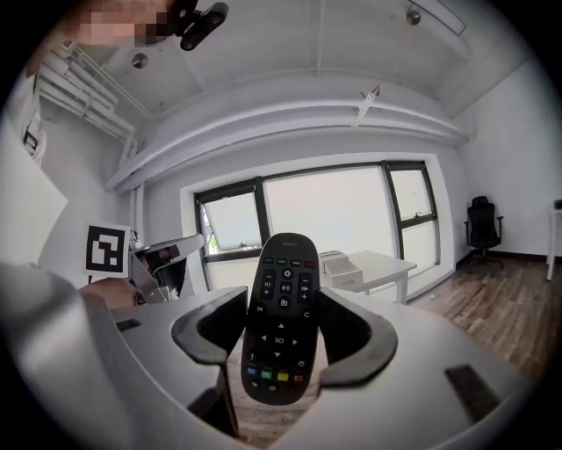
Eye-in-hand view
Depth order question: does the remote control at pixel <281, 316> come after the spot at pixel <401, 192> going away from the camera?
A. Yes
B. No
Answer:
B
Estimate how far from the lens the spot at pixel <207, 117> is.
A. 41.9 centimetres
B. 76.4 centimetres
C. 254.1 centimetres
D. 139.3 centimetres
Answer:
B
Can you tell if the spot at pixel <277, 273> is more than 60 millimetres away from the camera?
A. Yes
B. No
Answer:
A
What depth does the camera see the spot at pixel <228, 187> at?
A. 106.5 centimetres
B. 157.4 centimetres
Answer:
B
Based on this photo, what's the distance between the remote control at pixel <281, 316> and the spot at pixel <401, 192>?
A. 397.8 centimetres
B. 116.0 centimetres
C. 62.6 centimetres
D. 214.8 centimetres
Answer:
D
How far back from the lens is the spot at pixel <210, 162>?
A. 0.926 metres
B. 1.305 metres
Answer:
B
